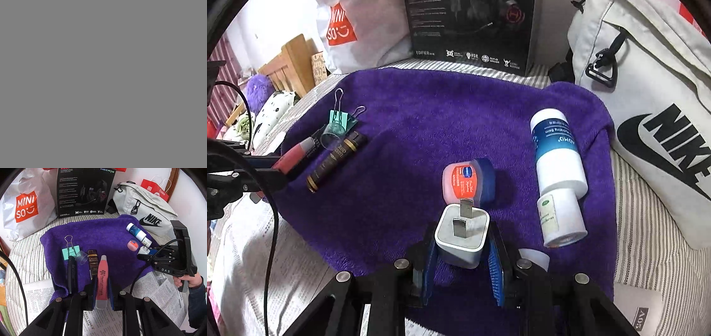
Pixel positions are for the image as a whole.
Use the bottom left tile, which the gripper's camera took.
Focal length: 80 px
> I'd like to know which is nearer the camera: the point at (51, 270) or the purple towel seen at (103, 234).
the point at (51, 270)
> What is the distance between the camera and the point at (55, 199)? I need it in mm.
approx. 193mm
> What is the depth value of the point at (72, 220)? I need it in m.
approx. 0.274m
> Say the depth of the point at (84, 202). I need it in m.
approx. 0.251m
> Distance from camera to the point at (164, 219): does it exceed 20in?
no
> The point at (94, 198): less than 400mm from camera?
yes
